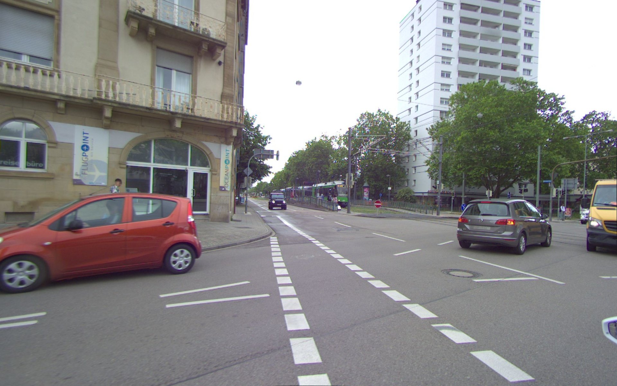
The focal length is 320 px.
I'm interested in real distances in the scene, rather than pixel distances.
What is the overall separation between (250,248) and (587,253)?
9.24 m

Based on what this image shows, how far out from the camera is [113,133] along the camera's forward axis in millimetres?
12983

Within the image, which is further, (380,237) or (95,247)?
(380,237)

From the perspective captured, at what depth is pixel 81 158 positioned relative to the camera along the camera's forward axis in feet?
40.5

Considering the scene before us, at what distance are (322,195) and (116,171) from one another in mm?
30726

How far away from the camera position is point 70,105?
39.7 feet

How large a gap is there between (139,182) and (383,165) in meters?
61.5

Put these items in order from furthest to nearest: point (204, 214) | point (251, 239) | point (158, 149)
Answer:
point (158, 149) → point (251, 239) → point (204, 214)

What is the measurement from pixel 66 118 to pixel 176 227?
9.43 m

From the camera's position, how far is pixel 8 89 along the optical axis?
10823 millimetres

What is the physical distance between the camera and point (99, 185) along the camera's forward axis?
41.8ft

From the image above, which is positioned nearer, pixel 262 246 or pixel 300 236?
pixel 262 246

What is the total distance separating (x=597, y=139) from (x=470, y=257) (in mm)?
70824

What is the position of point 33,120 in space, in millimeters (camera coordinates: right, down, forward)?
(-10208, -2632, 11657)

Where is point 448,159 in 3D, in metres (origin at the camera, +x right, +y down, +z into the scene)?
(25.30, -6.38, 58.35)

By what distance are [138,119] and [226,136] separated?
3832 mm

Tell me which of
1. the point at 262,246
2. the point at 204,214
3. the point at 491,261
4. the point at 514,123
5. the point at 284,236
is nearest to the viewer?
the point at 204,214

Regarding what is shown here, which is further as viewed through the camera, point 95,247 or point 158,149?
point 158,149

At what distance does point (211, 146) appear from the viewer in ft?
50.7

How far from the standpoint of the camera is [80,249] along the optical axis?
208 inches

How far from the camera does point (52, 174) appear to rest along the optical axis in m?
11.9

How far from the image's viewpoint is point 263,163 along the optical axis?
1794 inches

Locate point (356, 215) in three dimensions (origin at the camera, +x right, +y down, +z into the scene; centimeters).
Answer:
(330, 143, 2277)
